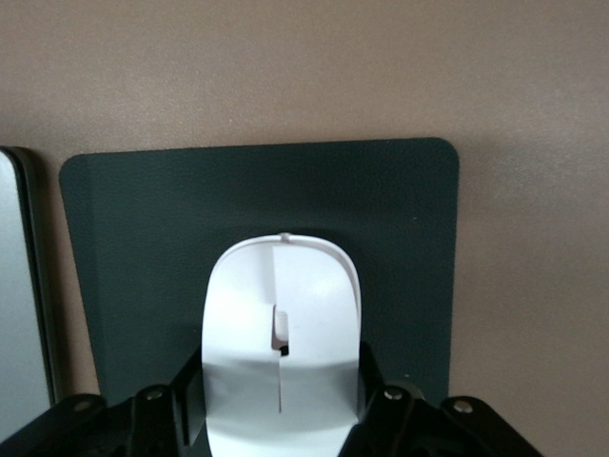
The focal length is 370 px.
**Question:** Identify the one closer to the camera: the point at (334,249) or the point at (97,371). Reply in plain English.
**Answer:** Between the point at (334,249) and the point at (97,371), the one that comes first in depth is the point at (334,249).

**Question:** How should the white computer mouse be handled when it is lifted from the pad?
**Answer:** Grip it gently by its two sides, avoiding pressure on the buttons and scroll wheel.

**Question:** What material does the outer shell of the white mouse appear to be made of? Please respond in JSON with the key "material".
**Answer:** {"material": "plastic"}

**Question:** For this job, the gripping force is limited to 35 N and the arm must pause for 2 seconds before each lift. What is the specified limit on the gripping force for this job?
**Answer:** 35 N

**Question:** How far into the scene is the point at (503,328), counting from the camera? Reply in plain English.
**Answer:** The range from the camera to the point at (503,328) is 166 mm.

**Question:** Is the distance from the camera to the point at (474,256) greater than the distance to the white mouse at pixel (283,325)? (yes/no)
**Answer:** yes

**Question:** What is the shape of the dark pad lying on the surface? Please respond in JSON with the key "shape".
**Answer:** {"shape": "rectangle with rounded corners"}

